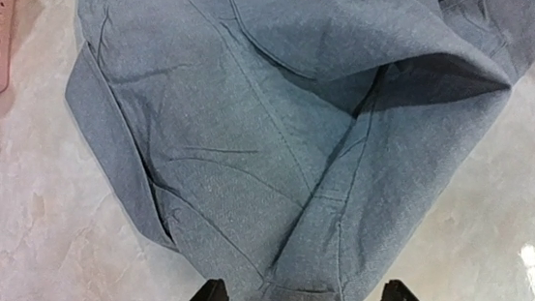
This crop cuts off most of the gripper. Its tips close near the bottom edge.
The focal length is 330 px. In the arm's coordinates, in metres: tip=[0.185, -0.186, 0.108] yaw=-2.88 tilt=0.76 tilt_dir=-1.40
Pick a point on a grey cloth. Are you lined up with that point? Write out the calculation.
Grey cloth: pixel (284, 83)
Going straight down, the gripper lands at: (292, 271)
Gap right in the image ~ -0.005 m
Gap up in the image ~ 0.113 m
Image right, in the arm's axes = (cos(yaw), sin(yaw)) = (cos(-2.88), sin(-2.88)) = (-0.966, -0.259)
Image up, in the arm's axes = (-sin(yaw), cos(yaw)) = (0.259, -0.966)
Move = gap right * image right + gap up * image up = -0.005 * (-0.966, -0.259) + 0.113 * (0.259, -0.966) = (0.034, -0.108) m
New position = tip + move = (0.185, -0.186) + (0.034, -0.108) = (0.219, -0.294) m
Length of the move = sqrt(0.034**2 + (-0.108)**2) = 0.113 m
Lined up (within 0.02 m)? 0.113 >= 0.02, so no
